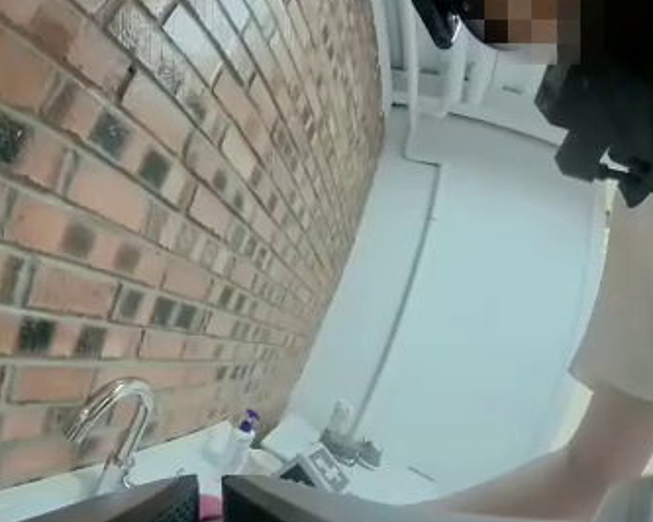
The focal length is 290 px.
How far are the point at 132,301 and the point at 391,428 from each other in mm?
1485

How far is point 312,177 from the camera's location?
35.05 inches

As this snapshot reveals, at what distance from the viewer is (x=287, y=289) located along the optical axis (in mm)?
935

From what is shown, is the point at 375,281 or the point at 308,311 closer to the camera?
the point at 308,311

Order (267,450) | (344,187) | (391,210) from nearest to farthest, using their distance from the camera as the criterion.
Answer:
(267,450) < (344,187) < (391,210)

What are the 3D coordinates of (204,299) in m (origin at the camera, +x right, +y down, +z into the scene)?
(-0.221, 0.067, 0.515)

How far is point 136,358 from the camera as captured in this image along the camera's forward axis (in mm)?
366

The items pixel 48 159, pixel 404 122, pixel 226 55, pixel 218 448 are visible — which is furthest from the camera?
pixel 404 122

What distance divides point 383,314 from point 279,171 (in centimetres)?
114.8

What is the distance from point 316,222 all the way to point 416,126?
136.2 centimetres

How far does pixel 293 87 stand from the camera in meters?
0.647

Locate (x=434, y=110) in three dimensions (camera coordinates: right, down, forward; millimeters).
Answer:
(655, -861, 1776)

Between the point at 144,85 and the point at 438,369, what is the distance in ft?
5.349

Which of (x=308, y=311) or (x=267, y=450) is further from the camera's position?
(x=308, y=311)

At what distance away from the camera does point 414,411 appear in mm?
1453

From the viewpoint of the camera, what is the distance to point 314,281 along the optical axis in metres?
1.225

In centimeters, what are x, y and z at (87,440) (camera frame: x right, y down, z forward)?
(-33.8, 26.4, 28.5)

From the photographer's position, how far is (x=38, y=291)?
0.670ft

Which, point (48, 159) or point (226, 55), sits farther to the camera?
point (226, 55)

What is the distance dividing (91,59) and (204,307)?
430 mm

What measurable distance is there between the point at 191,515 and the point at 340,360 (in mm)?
1572

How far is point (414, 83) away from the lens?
1578 mm

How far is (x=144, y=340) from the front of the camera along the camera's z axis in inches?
14.84
